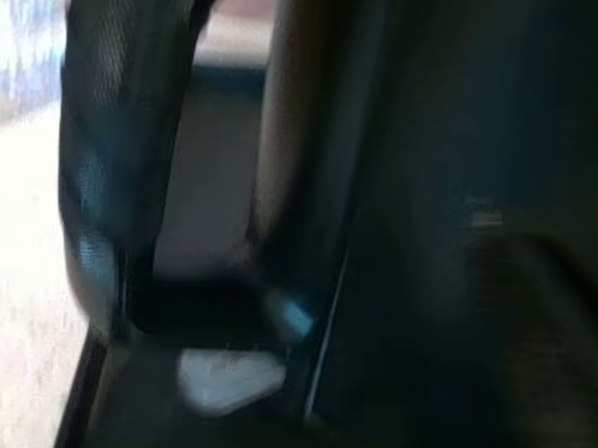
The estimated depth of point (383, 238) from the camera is 22.9 cm.
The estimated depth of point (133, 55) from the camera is 17.4 cm.
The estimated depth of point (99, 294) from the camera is 21.1 cm.
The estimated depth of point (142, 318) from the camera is 22.4 cm.
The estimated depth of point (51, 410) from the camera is 29.5 cm.
